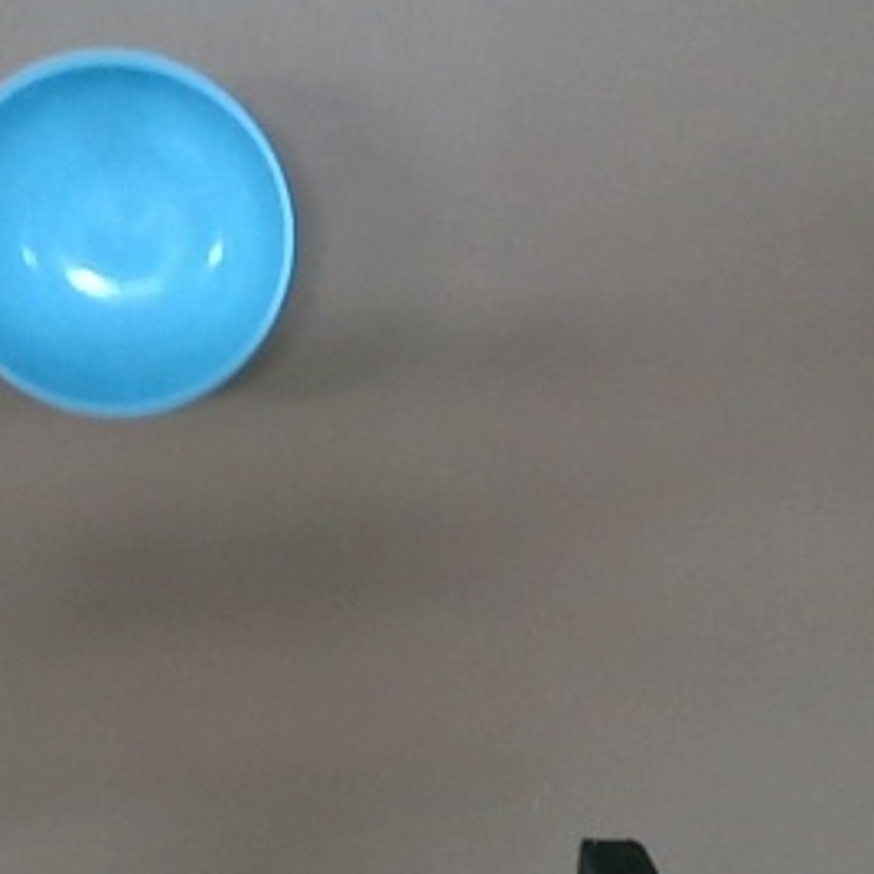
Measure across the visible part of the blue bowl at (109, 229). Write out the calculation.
Physical size ≈ 13.5 cm
Edges: (110, 50), (110, 415)
Size in pixels = 415 - 50 = 365 px
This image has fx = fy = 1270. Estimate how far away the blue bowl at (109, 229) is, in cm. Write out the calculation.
Depth = focal length × physical size / size in pixels = 1270 × 13.5 / 365 = 47.0 cm
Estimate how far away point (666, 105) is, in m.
0.511
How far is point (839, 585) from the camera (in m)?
0.562
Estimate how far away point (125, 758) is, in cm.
57.6
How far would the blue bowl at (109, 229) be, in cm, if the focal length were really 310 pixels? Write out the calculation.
Depth = focal length × physical size / size in pixels = 310 × 13.5 / 365 = 11.5 cm
